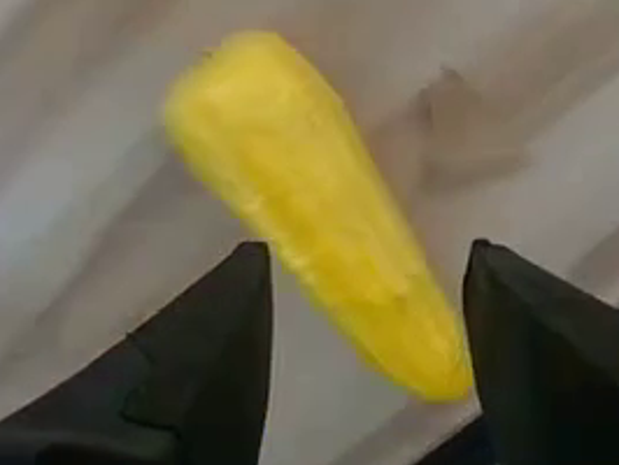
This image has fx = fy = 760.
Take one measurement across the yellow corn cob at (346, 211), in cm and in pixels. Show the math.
Physical span ≈ 3.2 cm
Edge pixels: (286, 268), (380, 181)
Span in pixels = √((380 - 286)² + (268 - 181)²) = 128 px
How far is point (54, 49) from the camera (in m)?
0.201
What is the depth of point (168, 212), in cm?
21.8
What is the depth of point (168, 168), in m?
0.214
